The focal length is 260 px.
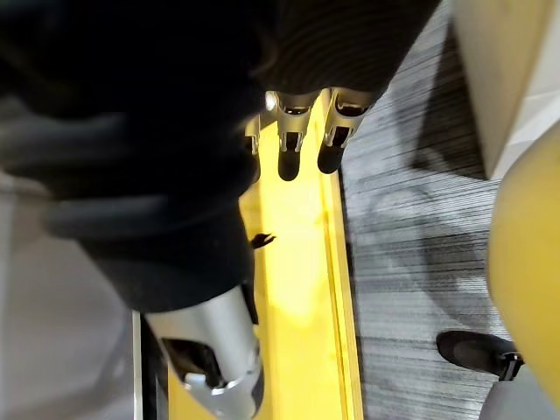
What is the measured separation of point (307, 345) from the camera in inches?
17.02

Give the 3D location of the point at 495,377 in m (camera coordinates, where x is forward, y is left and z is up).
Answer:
(0.458, -0.397, -0.280)

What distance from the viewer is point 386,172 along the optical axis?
0.56 m

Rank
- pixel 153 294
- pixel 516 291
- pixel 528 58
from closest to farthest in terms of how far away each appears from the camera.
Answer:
1. pixel 153 294
2. pixel 516 291
3. pixel 528 58

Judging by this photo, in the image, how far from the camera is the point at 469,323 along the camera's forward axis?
1.572 ft

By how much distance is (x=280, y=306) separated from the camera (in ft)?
1.49

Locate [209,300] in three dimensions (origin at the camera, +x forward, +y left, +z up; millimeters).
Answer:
(68, 16, -21)

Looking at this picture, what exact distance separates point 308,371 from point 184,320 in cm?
42.8

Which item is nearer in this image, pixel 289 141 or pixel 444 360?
pixel 289 141

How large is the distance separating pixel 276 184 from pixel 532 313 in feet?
1.23

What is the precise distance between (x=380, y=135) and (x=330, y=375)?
0.48m

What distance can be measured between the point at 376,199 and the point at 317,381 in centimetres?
37.5

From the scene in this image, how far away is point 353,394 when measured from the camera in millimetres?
426

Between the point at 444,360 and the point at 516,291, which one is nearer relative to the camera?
the point at 516,291

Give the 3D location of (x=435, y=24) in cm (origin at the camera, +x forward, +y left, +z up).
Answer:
(51.2, -32.2, 38.8)

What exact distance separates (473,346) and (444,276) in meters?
0.13

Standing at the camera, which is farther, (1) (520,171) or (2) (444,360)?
(2) (444,360)

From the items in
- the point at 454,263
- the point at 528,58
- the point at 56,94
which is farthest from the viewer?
the point at 454,263

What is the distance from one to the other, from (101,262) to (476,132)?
614 mm

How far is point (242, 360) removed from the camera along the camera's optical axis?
3.20 inches

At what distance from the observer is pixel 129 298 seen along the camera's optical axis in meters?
0.07

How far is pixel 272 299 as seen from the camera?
45.9 centimetres

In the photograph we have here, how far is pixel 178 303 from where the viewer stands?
0.217 feet
